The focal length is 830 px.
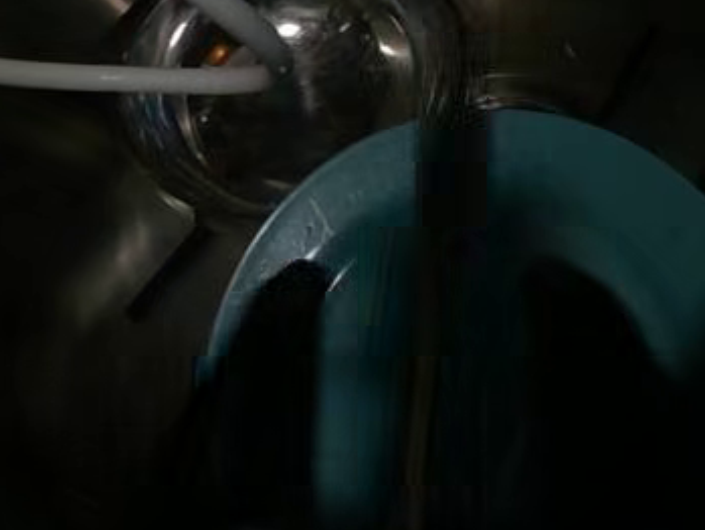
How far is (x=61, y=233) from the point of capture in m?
0.389

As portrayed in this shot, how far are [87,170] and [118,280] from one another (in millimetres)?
57

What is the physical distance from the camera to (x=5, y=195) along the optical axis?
1.172ft

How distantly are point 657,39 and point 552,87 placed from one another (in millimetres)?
57

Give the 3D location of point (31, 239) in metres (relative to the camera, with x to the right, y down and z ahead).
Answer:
(-0.146, -0.012, 0.376)

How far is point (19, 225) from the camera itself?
0.368 metres

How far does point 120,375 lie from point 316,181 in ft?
0.622

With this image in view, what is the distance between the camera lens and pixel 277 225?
10.13 inches

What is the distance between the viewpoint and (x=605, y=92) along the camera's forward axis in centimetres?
40.0

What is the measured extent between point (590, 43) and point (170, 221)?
23.4 cm

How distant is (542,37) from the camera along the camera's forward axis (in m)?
0.421

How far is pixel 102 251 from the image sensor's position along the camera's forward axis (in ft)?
1.335

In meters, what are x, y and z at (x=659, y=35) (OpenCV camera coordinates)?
(0.154, -0.115, 0.400)

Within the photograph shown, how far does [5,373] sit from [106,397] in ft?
0.155

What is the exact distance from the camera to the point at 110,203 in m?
0.405

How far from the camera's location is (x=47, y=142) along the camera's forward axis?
367 millimetres

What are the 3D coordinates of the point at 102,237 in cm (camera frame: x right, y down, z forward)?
(-12.3, -1.4, 40.6)
